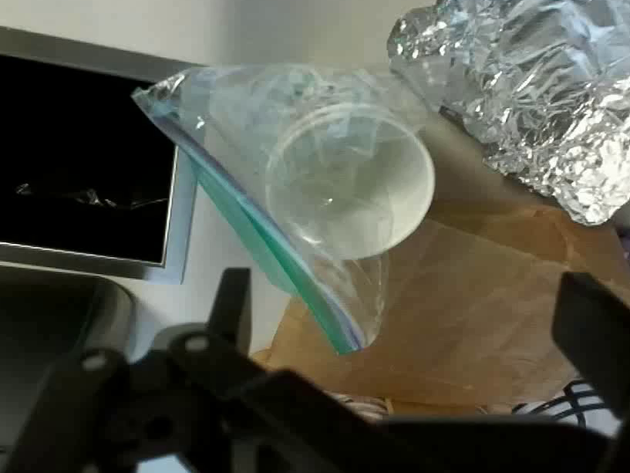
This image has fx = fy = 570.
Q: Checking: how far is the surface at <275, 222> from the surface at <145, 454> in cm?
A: 17.2
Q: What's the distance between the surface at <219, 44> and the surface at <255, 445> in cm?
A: 32.3
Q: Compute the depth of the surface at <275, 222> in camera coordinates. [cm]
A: 27.7
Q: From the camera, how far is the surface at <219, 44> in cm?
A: 36.9
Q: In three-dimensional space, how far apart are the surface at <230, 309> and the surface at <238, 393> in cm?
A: 4.1
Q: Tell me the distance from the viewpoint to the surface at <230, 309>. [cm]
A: 13.1
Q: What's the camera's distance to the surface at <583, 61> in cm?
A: 39.6
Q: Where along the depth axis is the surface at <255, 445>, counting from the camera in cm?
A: 9.4
